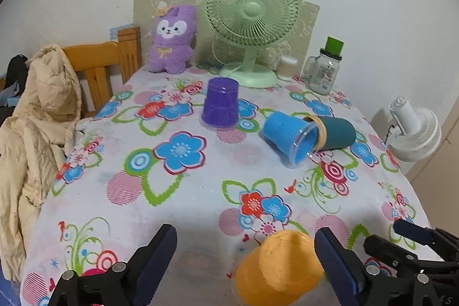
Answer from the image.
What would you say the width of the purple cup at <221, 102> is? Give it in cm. about 6.0 cm
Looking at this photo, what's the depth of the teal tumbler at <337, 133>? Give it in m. about 0.331 m
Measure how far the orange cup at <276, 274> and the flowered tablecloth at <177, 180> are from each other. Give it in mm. about 189 mm
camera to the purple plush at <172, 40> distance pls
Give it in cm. about 43.9 cm
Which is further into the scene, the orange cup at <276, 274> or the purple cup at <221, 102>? the purple cup
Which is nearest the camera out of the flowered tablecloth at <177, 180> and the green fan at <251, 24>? the flowered tablecloth
